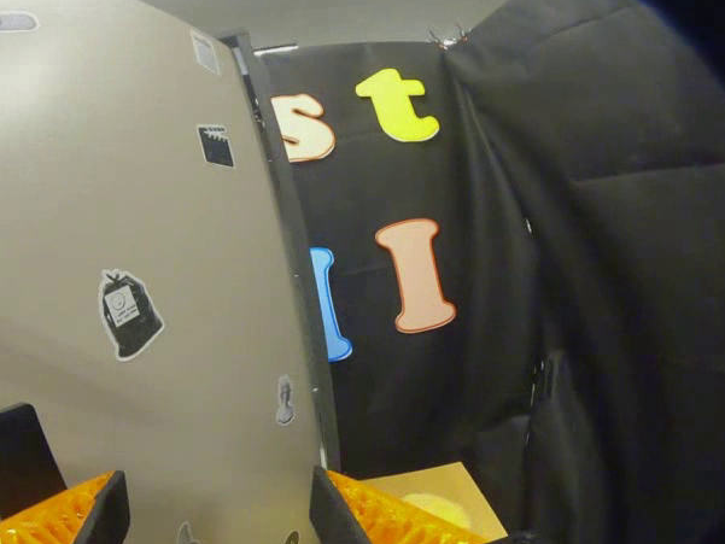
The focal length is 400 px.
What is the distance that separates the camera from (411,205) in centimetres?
93.6

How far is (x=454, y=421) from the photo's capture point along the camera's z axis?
946 mm

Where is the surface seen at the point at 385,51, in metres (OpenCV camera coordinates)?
(0.138, -0.714, 0.959)

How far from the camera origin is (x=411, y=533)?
0.301ft

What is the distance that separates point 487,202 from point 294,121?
0.524 meters

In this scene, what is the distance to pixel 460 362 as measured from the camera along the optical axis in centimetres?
94.5

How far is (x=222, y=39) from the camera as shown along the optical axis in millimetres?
331

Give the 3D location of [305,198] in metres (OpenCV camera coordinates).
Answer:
(-0.125, -0.196, 0.890)

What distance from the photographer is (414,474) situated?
2.648ft

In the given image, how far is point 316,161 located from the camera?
90.2 centimetres

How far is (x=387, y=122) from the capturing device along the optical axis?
0.941m

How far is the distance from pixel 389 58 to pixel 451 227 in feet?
1.846

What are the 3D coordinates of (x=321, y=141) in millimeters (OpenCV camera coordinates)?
(-78, -362, 904)

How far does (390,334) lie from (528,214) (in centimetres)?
47.3

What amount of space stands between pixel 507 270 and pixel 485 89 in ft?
1.687

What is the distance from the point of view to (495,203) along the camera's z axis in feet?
3.052

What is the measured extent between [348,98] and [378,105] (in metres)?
0.080

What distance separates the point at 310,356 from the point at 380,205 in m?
0.630
